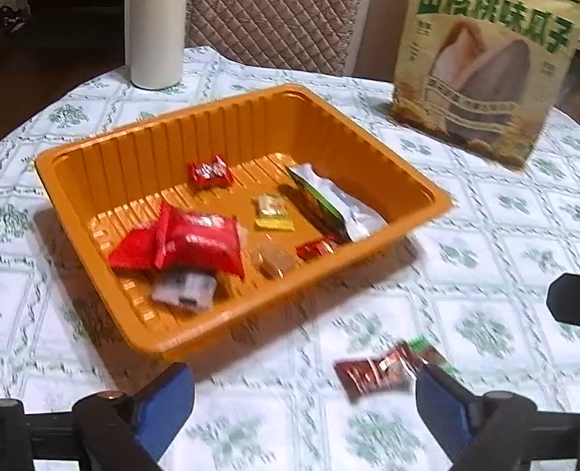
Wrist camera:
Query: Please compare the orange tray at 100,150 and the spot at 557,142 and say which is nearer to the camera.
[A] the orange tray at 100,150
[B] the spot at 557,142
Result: A
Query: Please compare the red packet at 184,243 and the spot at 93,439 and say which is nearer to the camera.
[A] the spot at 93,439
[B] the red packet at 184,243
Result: A
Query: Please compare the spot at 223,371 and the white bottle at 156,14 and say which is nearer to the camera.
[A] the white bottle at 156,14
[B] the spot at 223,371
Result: B
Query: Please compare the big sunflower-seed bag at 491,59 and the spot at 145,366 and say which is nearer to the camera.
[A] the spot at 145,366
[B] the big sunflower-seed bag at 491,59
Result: A
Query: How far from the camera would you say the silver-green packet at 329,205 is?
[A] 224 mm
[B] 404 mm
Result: B
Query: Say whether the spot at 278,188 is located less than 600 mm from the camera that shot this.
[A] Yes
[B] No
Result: A
